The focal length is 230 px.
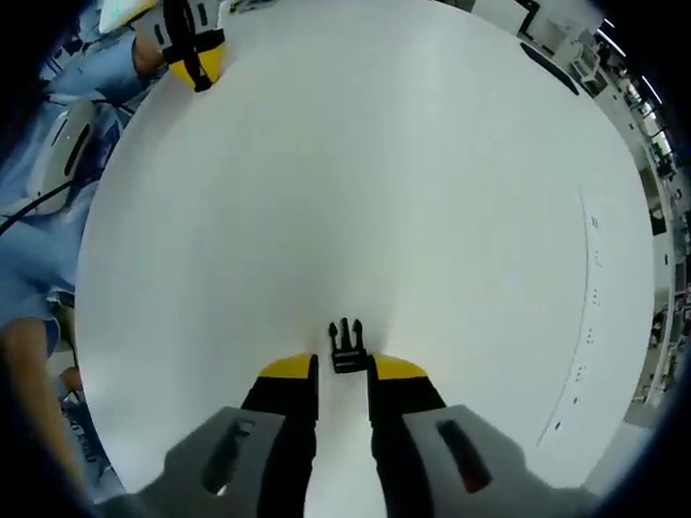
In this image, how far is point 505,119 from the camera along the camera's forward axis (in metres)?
0.145

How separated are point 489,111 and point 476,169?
8.0 cm

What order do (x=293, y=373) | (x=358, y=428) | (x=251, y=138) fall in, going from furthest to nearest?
(x=251, y=138) → (x=358, y=428) → (x=293, y=373)

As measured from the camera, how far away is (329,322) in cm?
12.3

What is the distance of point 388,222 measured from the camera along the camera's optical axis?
0.427 ft

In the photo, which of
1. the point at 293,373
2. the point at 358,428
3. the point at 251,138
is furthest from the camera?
the point at 251,138

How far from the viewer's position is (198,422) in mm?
113

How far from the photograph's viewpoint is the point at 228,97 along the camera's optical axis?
0.146m

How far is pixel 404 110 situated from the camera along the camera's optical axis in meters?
0.142

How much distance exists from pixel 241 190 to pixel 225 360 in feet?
0.363

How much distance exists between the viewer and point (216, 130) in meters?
0.141

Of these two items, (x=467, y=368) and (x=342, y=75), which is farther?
(x=342, y=75)

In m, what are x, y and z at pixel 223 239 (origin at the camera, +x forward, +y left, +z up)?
(0.129, 0.078, 0.012)

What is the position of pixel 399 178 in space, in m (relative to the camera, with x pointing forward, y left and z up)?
(0.134, -0.034, 0.050)

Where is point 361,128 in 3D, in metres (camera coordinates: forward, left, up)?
(0.139, -0.011, 0.091)

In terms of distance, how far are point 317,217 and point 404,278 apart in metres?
0.061

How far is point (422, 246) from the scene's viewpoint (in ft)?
0.421

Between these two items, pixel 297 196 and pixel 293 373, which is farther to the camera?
pixel 297 196

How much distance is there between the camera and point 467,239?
0.129m

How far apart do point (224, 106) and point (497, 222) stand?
0.238 meters

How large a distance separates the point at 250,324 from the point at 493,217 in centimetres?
17.2

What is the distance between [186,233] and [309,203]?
0.091 m

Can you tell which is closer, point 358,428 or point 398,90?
point 358,428
